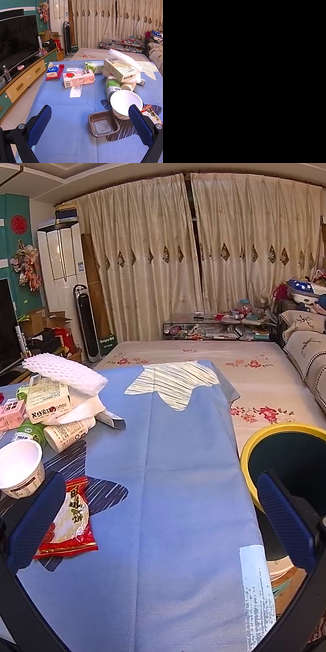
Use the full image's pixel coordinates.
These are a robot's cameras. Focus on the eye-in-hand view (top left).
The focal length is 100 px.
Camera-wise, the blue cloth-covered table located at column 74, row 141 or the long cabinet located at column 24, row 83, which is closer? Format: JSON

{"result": "blue cloth-covered table"}

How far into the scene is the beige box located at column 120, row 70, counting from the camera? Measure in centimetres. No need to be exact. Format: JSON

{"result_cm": 31}

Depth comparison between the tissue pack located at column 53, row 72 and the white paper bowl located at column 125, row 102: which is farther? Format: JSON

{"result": "tissue pack"}

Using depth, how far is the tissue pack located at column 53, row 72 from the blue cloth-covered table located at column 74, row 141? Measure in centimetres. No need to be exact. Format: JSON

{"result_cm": 32}

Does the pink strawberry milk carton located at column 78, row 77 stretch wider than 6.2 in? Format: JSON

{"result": false}

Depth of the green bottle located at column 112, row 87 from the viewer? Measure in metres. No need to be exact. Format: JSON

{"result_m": 0.30}

